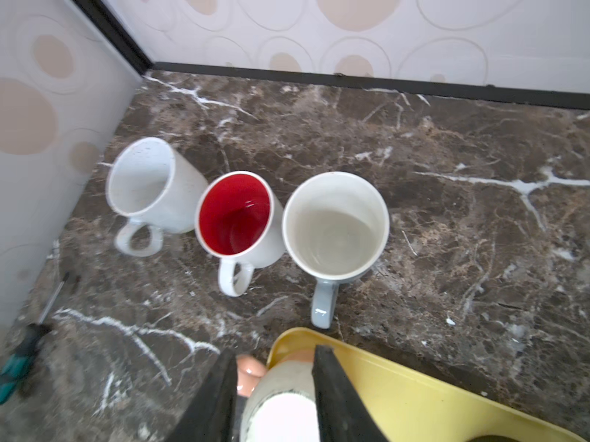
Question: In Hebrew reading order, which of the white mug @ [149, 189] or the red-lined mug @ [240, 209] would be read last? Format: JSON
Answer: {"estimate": "the white mug"}

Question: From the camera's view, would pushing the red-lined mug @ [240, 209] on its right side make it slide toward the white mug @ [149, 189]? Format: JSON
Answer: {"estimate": "yes"}

